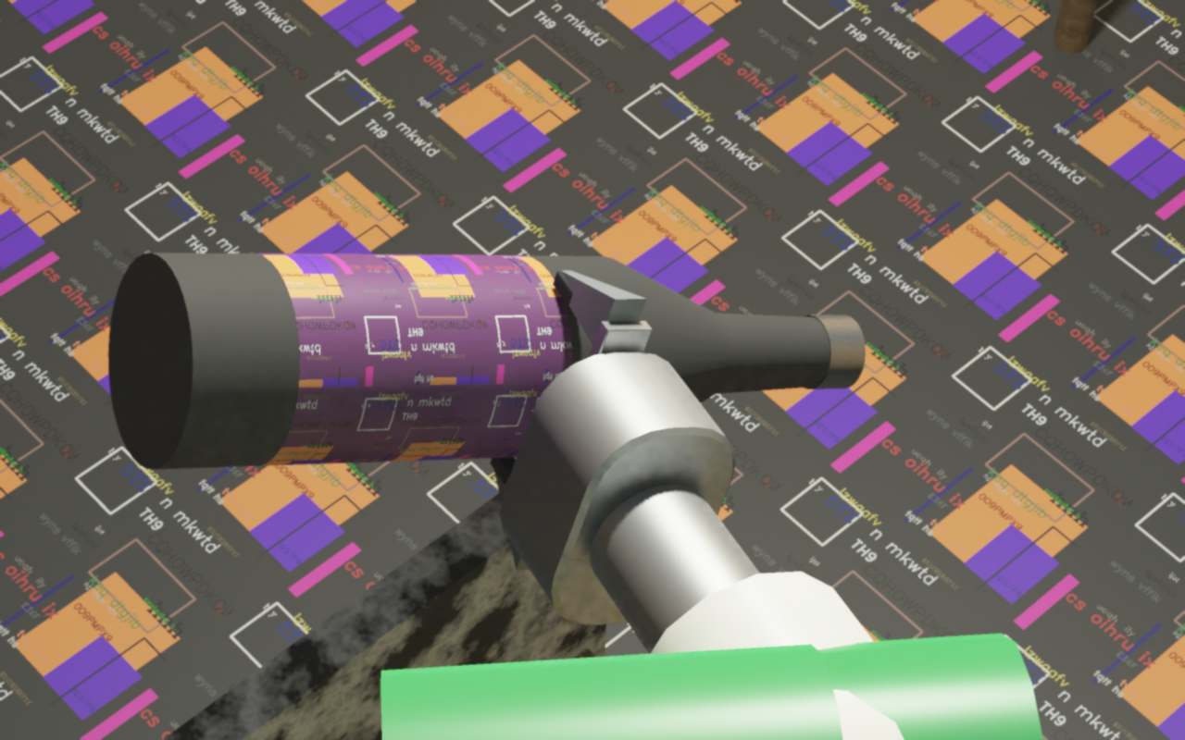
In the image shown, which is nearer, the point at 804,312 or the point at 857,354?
the point at 857,354

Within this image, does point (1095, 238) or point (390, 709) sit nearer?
point (390, 709)

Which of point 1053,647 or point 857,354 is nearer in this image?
point 857,354

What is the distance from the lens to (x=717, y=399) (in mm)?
2129

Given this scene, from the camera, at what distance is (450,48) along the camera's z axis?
92.13 inches

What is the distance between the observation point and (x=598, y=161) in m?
2.27

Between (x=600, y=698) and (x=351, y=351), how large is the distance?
31.7 centimetres

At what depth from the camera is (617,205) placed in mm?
2241

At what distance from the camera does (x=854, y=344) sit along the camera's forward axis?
45.22 inches

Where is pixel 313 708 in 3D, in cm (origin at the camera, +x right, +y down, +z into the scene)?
(-10.5, 12.7, 107.9)

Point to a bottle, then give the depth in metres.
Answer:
[402, 353], 1.016 metres

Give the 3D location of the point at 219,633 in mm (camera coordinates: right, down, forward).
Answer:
(-259, 183, 2000)

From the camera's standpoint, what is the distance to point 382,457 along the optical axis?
104.1 centimetres

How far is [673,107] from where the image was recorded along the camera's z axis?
2304 millimetres

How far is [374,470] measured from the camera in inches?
82.11

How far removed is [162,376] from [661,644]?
0.661 ft

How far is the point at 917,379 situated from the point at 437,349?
1158 mm

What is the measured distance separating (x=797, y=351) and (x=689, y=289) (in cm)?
105.9
